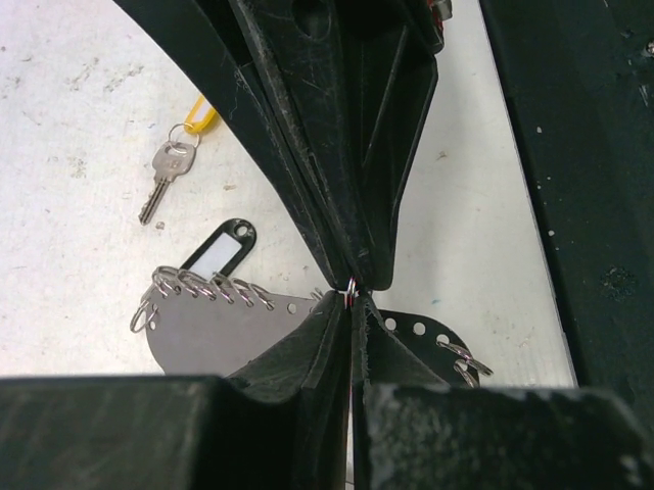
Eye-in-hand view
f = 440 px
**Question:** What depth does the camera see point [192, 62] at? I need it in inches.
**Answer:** about 4.5in

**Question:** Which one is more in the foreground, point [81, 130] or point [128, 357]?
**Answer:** point [128, 357]

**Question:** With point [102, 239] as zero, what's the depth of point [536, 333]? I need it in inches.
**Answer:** about -2.9in

